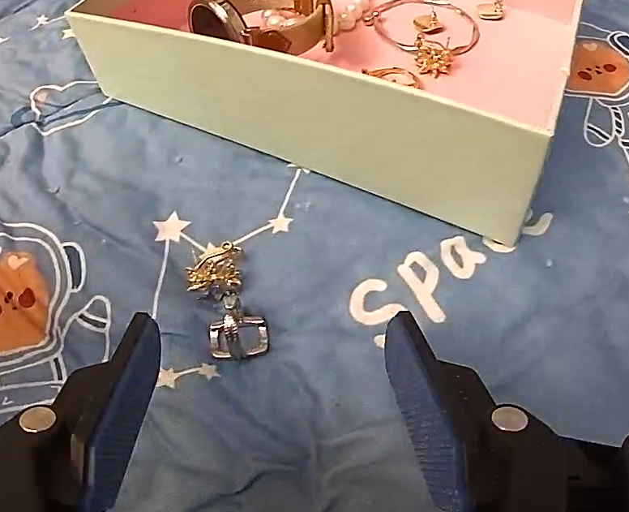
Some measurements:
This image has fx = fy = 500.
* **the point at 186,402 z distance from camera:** 14cm.
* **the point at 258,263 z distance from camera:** 16cm.
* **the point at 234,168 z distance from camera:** 18cm.
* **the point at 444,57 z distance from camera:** 20cm.
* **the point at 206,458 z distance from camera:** 13cm.
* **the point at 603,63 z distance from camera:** 20cm.
